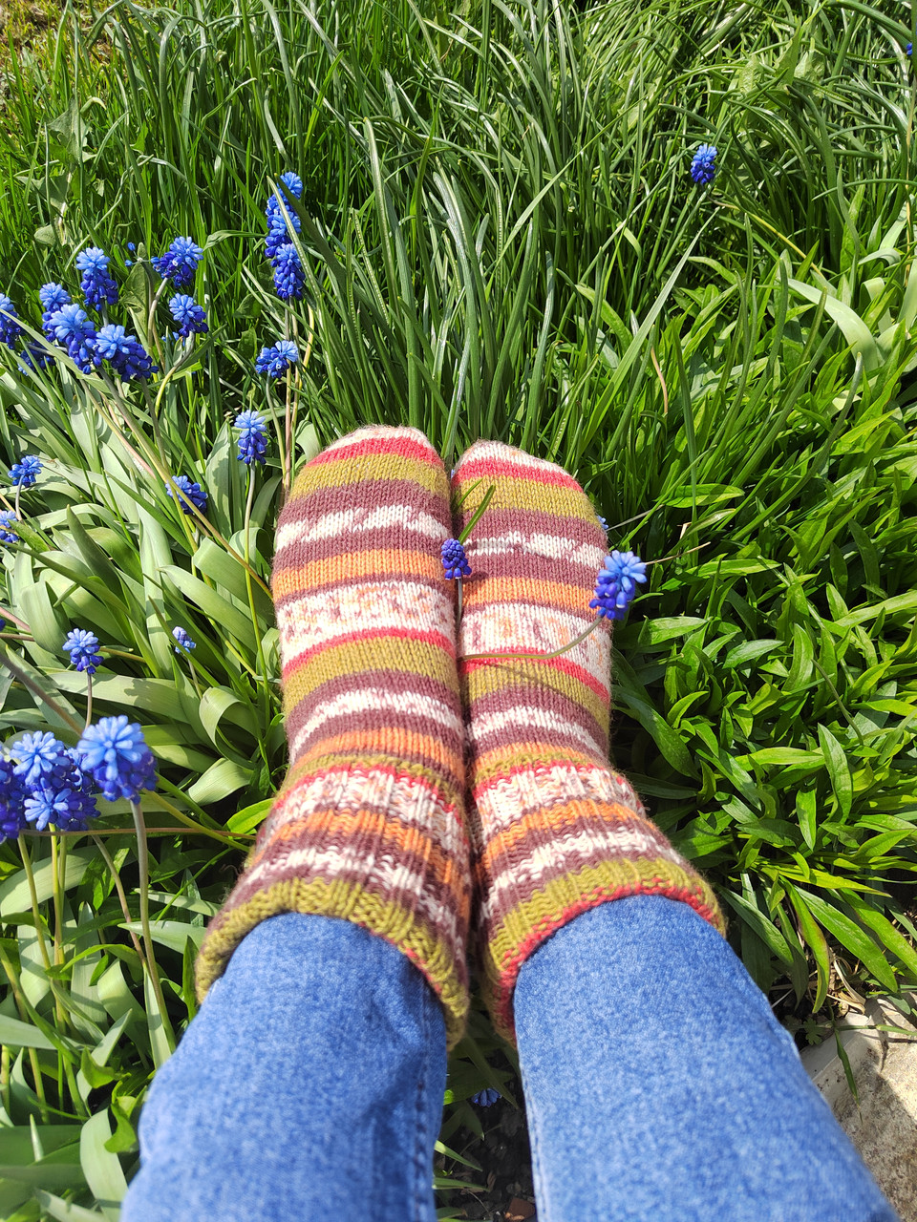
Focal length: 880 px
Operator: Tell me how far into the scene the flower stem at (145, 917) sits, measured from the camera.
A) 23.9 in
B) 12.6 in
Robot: B
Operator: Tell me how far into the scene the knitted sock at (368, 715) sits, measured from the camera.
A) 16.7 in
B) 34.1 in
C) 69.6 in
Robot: A
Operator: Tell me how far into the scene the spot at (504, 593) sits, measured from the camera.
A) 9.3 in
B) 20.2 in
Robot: B
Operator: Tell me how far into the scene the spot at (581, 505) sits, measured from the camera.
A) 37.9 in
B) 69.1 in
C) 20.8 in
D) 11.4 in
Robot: C
